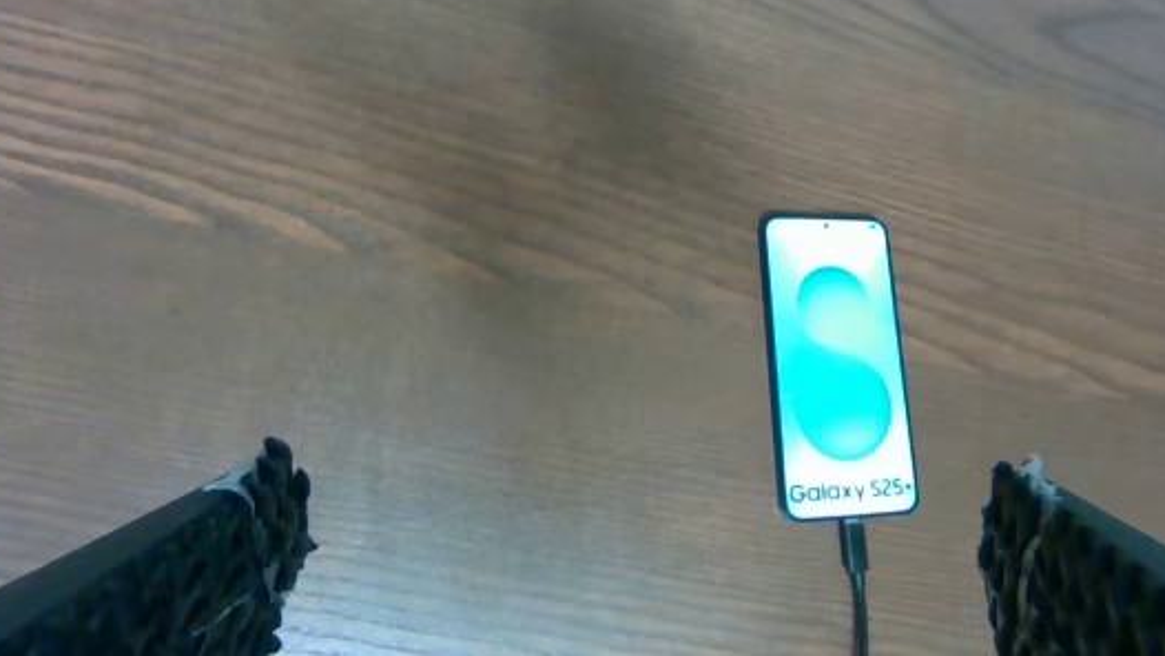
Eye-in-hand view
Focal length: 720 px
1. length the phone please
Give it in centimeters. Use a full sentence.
Tip to tip, the phone measures about 15.8 cm.
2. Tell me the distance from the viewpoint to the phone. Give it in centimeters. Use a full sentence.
In this image, the depth of the phone is roughly 36.9 cm.
